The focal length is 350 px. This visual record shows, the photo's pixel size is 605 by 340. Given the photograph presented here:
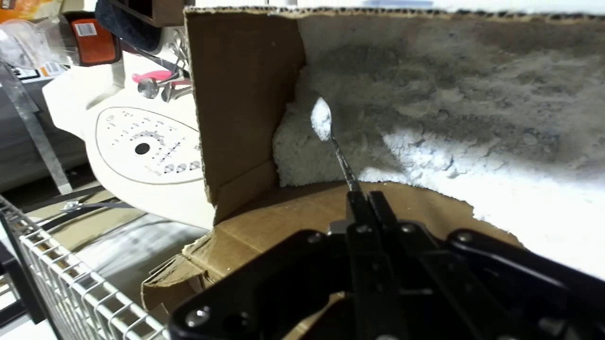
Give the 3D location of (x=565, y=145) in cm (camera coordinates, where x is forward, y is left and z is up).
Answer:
(24.7, -18.5, 1.9)

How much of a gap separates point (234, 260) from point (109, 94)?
0.659 metres

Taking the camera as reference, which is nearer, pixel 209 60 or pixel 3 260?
pixel 209 60

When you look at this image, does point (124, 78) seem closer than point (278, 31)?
No

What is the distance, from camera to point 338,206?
27.6cm

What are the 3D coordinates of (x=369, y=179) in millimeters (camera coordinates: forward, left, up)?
(323, -60, -7)

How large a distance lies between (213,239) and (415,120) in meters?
0.193

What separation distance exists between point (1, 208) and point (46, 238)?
9.2cm

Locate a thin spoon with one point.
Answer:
[338, 151]

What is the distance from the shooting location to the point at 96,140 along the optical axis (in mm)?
653

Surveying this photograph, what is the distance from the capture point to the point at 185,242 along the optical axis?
0.889 meters

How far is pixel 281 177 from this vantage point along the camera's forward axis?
31.0 cm

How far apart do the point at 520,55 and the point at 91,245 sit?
0.994 m

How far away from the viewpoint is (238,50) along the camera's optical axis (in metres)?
0.231

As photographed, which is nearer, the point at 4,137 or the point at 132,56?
the point at 132,56

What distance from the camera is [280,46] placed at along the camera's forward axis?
0.265 metres

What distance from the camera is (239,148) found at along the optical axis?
26.4 centimetres

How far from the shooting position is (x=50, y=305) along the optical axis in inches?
19.34
